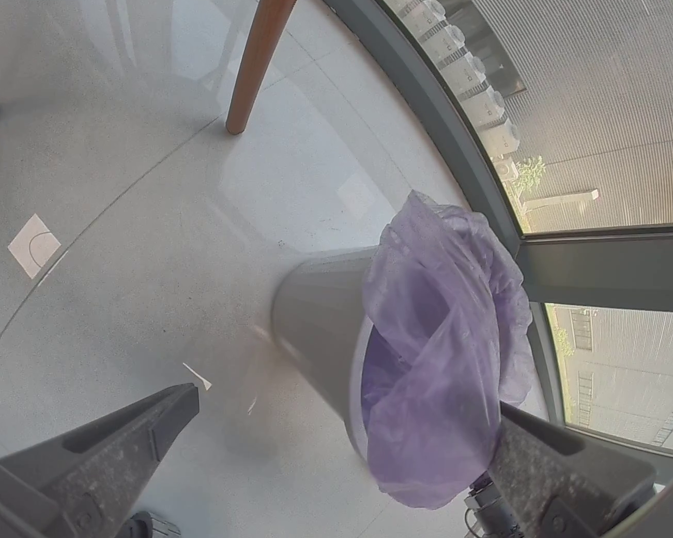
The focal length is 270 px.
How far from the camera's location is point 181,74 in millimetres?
284

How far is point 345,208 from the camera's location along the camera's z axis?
424mm

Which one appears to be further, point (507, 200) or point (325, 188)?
point (507, 200)

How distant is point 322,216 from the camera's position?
40.3 cm

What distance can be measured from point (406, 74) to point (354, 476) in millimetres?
798

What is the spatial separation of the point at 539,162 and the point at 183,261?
70.8 centimetres

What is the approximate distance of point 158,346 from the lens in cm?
28.9

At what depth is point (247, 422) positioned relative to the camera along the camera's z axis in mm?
349

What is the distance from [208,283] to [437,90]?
55.9 cm

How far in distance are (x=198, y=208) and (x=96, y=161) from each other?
150 millimetres

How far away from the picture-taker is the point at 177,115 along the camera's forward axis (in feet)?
0.95

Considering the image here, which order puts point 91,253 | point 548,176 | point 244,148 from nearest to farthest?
1. point 91,253
2. point 244,148
3. point 548,176

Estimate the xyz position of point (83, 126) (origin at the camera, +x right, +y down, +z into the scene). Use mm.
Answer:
(-319, -182, 226)

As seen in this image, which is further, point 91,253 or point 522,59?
point 522,59

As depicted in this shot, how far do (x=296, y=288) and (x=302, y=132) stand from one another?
24.4 cm

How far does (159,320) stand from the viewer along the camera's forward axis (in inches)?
11.44

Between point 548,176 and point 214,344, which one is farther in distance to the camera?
point 548,176

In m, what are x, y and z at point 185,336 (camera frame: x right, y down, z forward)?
(-0.192, 0.089, 0.308)

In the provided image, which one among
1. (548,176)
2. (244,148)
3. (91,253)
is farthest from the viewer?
(548,176)

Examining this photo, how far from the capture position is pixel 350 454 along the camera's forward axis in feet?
1.47

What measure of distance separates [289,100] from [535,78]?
46.4cm

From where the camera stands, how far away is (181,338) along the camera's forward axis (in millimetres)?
305

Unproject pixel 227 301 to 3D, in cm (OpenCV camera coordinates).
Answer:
(-14.3, 4.3, 33.5)
